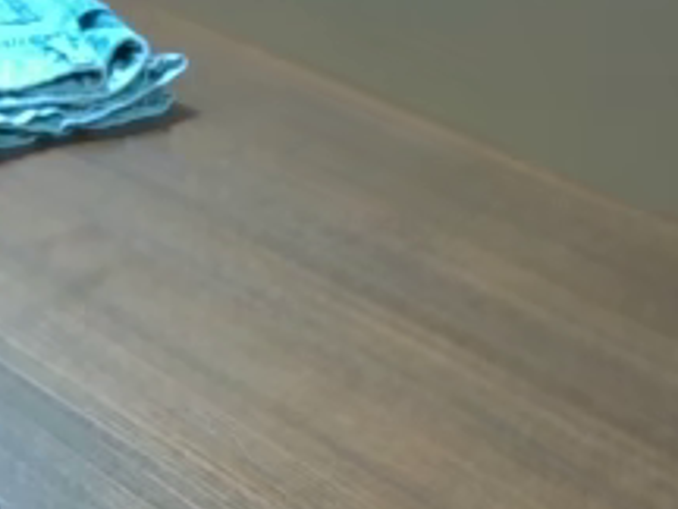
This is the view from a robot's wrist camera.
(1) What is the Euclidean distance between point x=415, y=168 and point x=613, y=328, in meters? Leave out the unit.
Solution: 0.189
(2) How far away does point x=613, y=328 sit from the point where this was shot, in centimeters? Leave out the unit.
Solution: 51.2
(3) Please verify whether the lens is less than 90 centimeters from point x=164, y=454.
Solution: Yes
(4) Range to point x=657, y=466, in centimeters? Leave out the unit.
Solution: 42.2
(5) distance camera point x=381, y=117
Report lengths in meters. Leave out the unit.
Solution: 0.715
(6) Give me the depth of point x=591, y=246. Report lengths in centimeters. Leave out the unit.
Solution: 58.7
